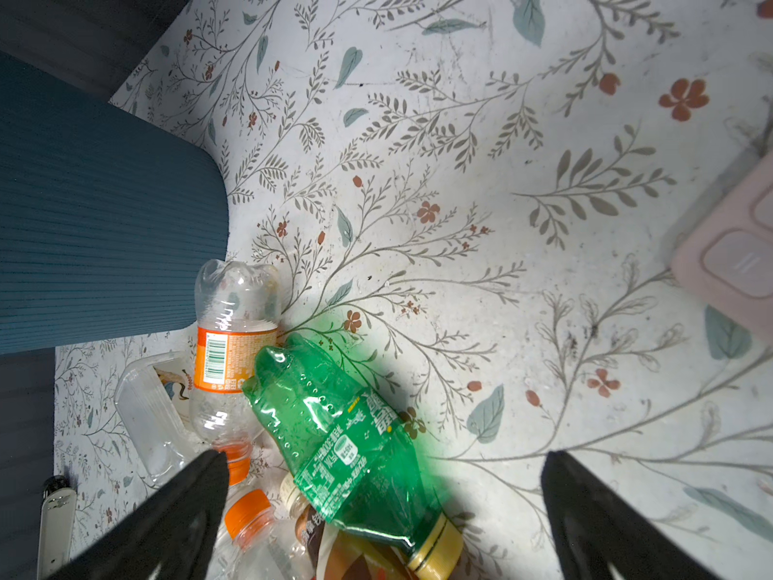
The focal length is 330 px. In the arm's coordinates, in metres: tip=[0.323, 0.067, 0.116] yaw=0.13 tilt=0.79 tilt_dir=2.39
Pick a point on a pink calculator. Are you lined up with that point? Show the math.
Pink calculator: at (771, 258)
Going straight down, the gripper lands at: (483, 397)
Offset right in the image ≈ 0.111 m
Offset up in the image ≈ 0.060 m
Image right, in the arm's axes = (cos(yaw), sin(yaw)) = (cos(0.13), sin(0.13)) = (0.992, 0.130)
Image up, in the arm's axes = (-sin(yaw), cos(yaw)) = (-0.130, 0.992)
Move = offset right × image right + offset up × image up = 0.111 × (0.992, 0.130) + 0.060 × (-0.130, 0.992) = (0.102, 0.074) m
Target = tip + move = (0.323, 0.067) + (0.102, 0.074) = (0.425, 0.141) m
Distance to move = √(0.102² + 0.074²) = 0.126 m
Lined up (within 0.02 m)? 0.126 ≥ 0.02, so no
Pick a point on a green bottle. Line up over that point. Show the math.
Green bottle: at (333, 424)
Going straight down, the gripper lands at: (483, 397)
Offset right in the image ≈ -0.083 m
Offset up in the image ≈ -0.018 m
Image right, in the arm's axes = (cos(yaw), sin(yaw)) = (cos(0.13), sin(0.13)) = (0.992, 0.130)
Image up, in the arm's axes = (-sin(yaw), cos(yaw)) = (-0.130, 0.992)
Move = offset right × image right + offset up × image up = -0.083 × (0.992, 0.130) + (-0.018) × (-0.130, 0.992) = (-0.080, -0.029) m
Target = tip + move = (0.323, 0.067) + (-0.080, -0.029) = (0.243, 0.038) m
Distance to move = √((-0.080)² + (-0.029)²) = 0.085 m
Lined up before the move (within 0.02 m)? 0.085 ≥ 0.02, so no
